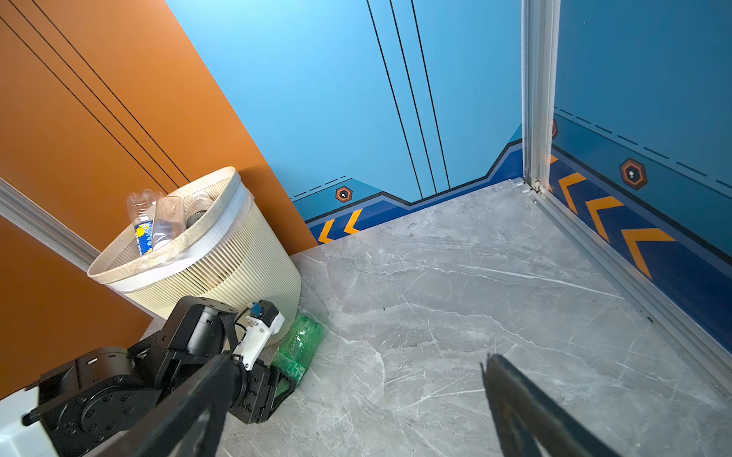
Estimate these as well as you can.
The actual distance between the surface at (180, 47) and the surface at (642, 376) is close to 83.8 centimetres.
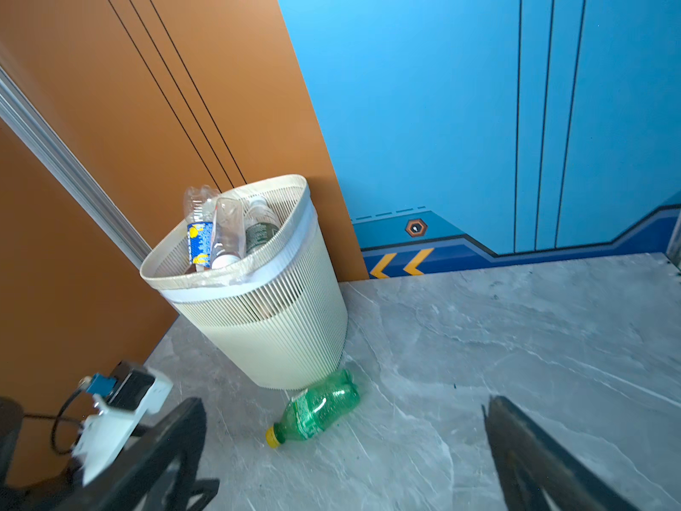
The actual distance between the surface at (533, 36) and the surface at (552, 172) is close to 20.5 centimetres.
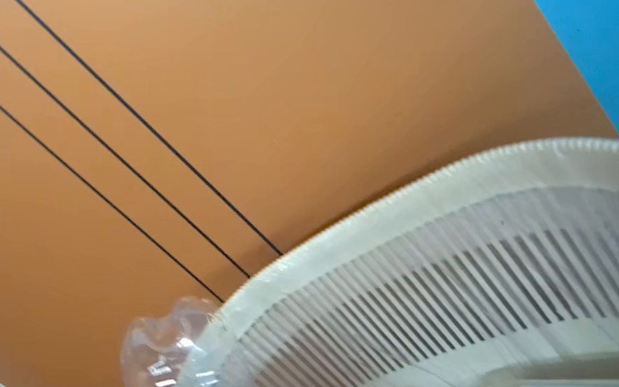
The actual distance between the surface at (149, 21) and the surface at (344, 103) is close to 12.7 centimetres.
